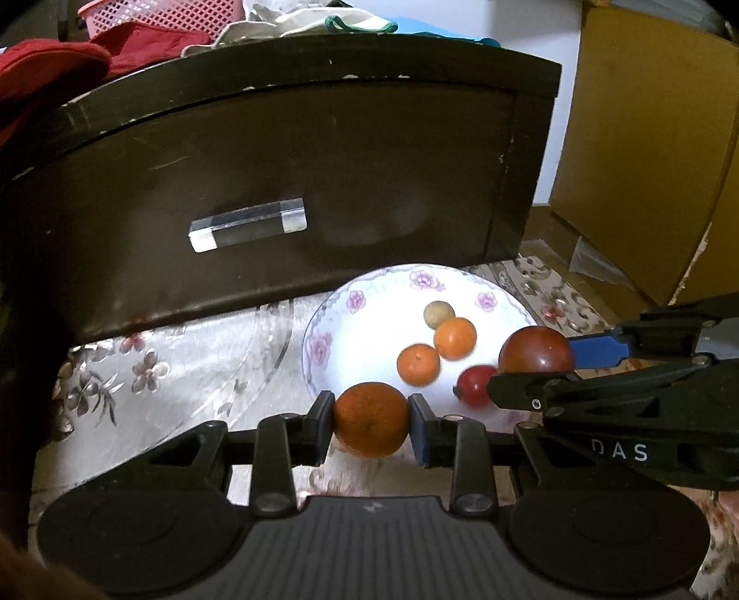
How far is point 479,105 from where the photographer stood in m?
0.226

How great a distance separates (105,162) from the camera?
171 millimetres

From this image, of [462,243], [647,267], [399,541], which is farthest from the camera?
[647,267]

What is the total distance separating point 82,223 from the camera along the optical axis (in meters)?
0.194

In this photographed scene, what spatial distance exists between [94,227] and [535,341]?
31.7 cm

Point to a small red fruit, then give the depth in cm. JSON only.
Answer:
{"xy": [476, 383], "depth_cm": 21.9}

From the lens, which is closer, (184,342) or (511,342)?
(511,342)

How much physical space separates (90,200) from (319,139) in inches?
7.29

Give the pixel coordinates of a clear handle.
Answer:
[248, 225]

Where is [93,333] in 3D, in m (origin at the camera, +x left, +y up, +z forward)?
(0.283, -0.014, 0.264)

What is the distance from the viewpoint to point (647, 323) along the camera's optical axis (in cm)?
12.9

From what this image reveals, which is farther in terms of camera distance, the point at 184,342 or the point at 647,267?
the point at 647,267

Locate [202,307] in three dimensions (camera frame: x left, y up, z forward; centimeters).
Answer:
(15.6, 1.1, 29.0)

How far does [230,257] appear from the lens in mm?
266

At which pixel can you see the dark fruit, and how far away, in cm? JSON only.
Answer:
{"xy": [536, 353], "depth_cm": 15.3}

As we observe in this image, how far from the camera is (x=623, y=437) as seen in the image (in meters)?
0.079

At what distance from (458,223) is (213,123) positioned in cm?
22.9

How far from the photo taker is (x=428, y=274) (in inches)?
11.74

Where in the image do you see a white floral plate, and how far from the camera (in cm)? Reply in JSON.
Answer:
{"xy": [370, 304], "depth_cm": 29.1}

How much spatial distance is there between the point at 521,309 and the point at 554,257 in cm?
70.7

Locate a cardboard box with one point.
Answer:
(647,138)

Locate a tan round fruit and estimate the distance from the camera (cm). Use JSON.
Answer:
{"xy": [439, 313], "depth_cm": 27.0}

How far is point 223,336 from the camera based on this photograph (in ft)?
0.930
